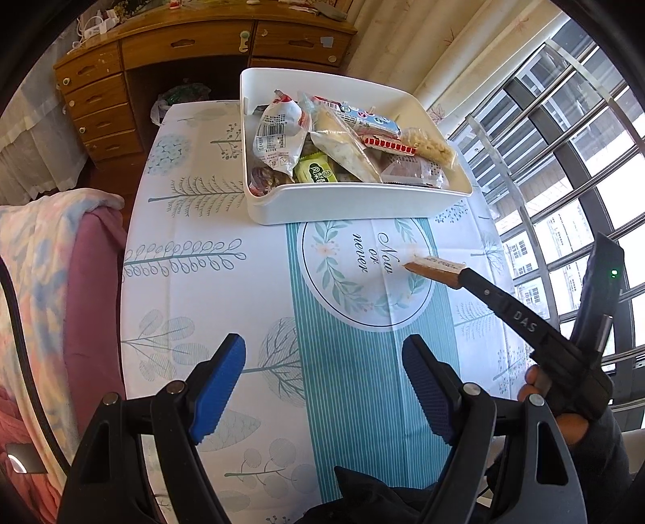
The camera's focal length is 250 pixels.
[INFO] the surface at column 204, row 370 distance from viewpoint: 8 cm.
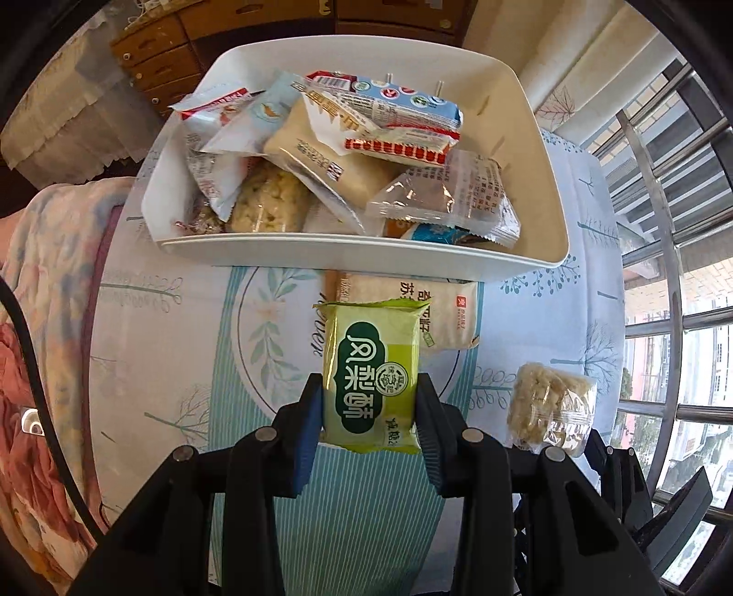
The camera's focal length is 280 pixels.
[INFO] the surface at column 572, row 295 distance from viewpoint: 23 cm.
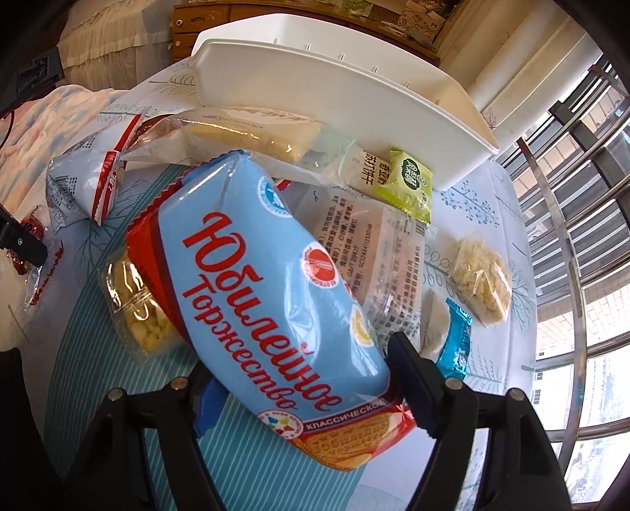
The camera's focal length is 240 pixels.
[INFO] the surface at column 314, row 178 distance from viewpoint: 12 cm.
